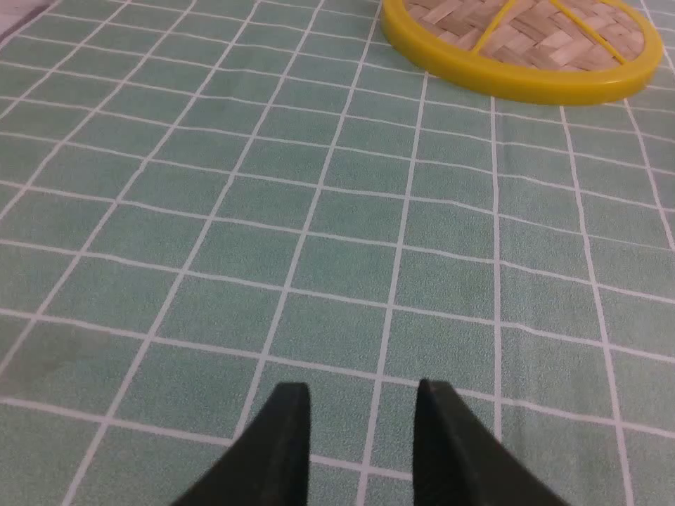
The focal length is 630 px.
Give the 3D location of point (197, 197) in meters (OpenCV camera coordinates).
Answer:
(-0.072, -0.029, 0.330)

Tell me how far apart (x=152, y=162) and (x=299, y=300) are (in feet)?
0.42

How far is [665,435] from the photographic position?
0.819ft

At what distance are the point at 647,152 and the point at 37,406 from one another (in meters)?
0.37

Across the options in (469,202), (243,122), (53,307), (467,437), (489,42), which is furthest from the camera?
(489,42)

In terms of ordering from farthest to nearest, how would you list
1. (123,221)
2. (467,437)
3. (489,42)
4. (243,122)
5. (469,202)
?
(489,42)
(243,122)
(469,202)
(123,221)
(467,437)

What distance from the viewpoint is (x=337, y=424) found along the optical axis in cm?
23.8

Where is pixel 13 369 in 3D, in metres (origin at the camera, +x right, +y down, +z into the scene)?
(-0.124, 0.044, 0.243)

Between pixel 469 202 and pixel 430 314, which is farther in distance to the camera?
pixel 469 202

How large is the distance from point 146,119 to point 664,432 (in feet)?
1.03

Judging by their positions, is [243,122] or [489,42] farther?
[489,42]

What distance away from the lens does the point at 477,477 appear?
0.268 ft

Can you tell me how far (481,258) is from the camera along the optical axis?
315mm

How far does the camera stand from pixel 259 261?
11.74 inches

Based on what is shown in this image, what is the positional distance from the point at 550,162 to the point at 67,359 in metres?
0.29

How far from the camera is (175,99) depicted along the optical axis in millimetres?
401

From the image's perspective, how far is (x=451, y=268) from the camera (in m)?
0.31

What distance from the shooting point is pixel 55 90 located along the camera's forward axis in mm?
394

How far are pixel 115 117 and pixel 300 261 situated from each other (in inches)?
6.34

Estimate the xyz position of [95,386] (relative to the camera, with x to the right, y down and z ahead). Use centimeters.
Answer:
(-9.2, 5.0, 24.0)

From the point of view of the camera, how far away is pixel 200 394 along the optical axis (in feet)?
0.80

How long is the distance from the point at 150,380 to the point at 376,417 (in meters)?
0.09

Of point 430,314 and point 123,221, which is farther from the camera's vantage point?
point 123,221
